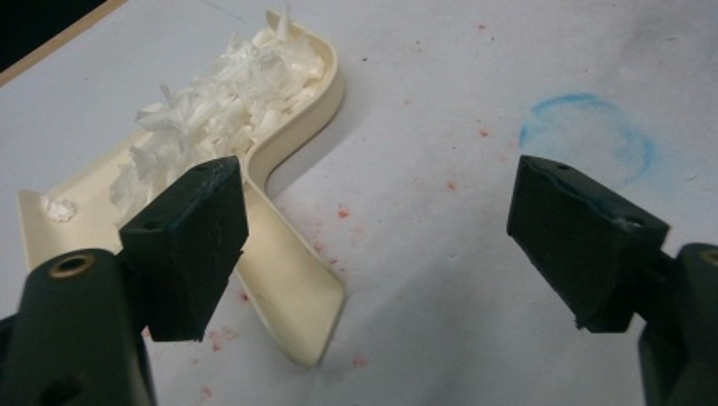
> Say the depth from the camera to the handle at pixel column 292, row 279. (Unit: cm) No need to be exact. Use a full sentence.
The distance between the lens and the handle at pixel column 292, row 279 is 15 cm.
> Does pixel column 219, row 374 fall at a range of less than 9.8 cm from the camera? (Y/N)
N.
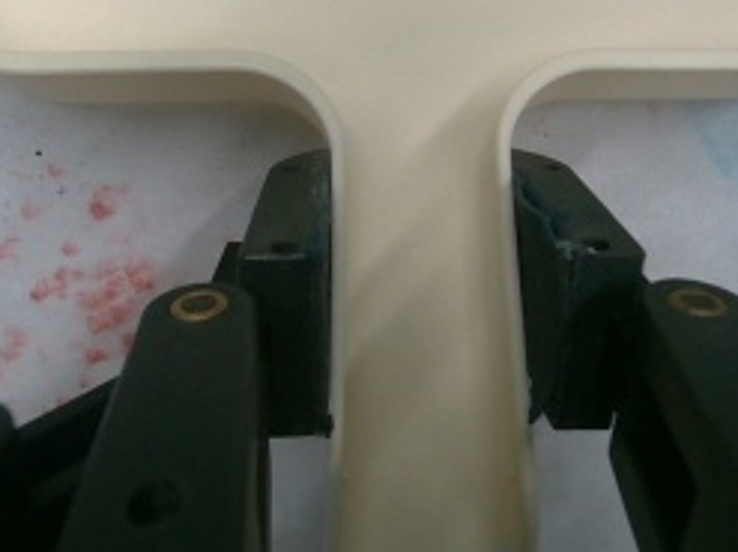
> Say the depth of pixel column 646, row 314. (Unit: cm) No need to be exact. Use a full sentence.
The distance between the lens and pixel column 646, row 314 is 7 cm.
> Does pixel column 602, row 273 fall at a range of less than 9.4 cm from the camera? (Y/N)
Y.
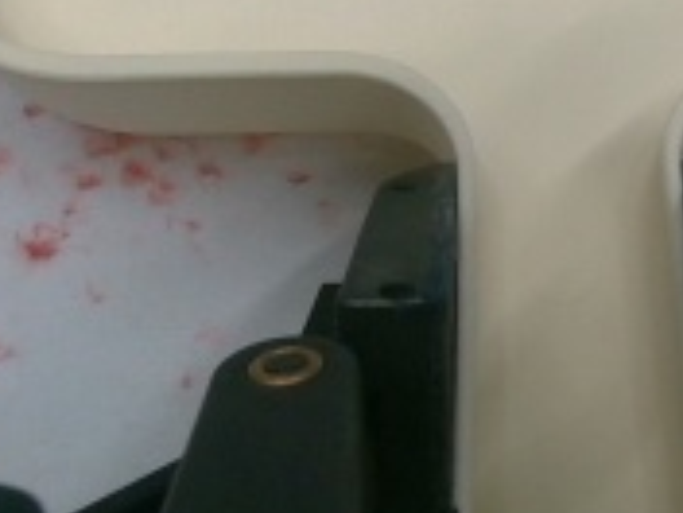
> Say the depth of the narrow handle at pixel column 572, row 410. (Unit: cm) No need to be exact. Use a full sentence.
The distance between the lens and the narrow handle at pixel column 572, row 410 is 10 cm.
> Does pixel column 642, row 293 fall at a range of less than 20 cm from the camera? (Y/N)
Y.
